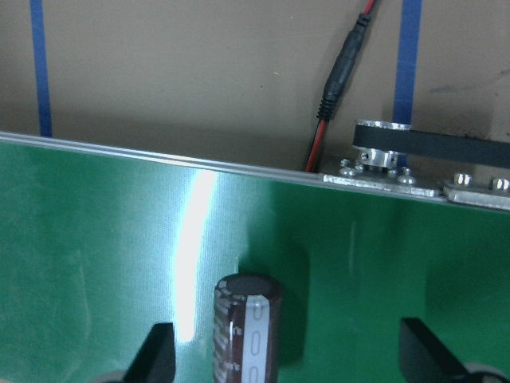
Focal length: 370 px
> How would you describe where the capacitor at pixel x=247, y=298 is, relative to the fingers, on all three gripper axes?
16 millimeters left; 16 millimeters up; 8 millimeters back.
